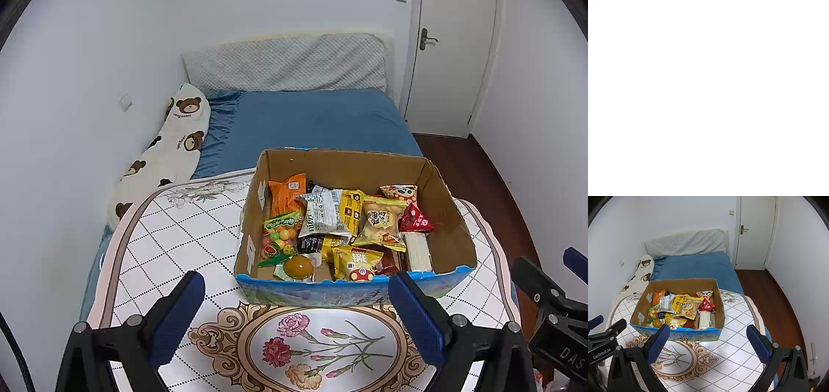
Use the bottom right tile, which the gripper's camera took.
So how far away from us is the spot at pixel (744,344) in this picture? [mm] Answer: approximately 296 millimetres
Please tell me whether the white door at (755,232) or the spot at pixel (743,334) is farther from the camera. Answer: the white door at (755,232)
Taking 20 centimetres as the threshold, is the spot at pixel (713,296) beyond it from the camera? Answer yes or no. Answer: yes
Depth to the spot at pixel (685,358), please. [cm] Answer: approximately 27.2 centimetres
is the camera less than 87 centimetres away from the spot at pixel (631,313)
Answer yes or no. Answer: yes
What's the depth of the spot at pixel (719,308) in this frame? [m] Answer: approximately 0.334 metres
